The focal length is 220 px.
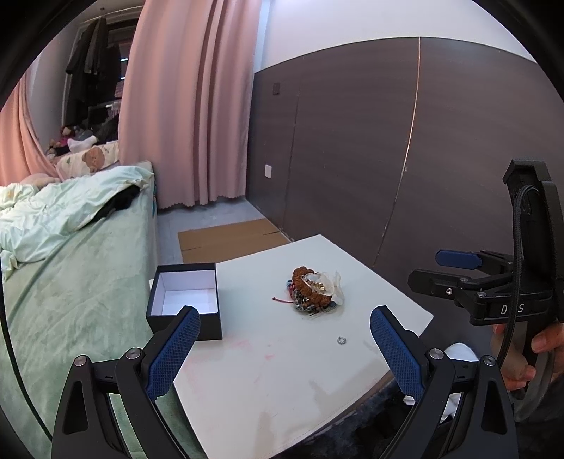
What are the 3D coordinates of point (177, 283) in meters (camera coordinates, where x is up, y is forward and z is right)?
(-0.066, 0.343, -0.185)

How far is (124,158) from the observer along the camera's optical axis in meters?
1.194

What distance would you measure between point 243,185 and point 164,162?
27.90 inches

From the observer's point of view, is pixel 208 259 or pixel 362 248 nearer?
pixel 362 248

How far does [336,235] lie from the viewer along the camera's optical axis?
1.023 m

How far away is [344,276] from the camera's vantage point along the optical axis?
436 millimetres

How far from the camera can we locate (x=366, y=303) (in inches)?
14.74

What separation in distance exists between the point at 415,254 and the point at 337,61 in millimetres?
917

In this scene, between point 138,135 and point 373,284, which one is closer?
point 373,284

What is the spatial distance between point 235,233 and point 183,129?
34.32 inches

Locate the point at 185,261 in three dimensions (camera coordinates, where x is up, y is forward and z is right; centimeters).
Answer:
(-8.5, 111.1, -53.9)

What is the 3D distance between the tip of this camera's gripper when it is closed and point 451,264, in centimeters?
20.0

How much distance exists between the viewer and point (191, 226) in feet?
4.712

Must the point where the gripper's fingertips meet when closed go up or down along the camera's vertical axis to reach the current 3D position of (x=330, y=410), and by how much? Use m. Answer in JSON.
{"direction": "down", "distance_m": 0.165}

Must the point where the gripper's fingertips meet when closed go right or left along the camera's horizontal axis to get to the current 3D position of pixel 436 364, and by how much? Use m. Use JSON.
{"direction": "right", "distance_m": 0.056}

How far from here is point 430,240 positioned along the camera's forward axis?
1.993 ft

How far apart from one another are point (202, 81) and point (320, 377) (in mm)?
1736

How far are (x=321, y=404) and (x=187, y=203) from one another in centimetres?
170.2

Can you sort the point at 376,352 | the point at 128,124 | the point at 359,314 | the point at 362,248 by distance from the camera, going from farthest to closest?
the point at 128,124
the point at 362,248
the point at 359,314
the point at 376,352

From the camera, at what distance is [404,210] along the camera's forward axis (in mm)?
680

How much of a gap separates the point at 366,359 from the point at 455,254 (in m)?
0.192

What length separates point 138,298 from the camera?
32.5 centimetres

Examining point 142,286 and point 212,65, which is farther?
point 212,65

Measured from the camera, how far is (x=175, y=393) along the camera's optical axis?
20.5 cm

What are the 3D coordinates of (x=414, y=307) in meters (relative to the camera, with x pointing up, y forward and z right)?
(-0.121, 0.362, 0.260)

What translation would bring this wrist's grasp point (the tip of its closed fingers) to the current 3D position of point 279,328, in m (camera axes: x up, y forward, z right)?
(-0.092, 0.188, -0.007)

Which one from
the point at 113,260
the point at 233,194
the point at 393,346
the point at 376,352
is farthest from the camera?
the point at 233,194
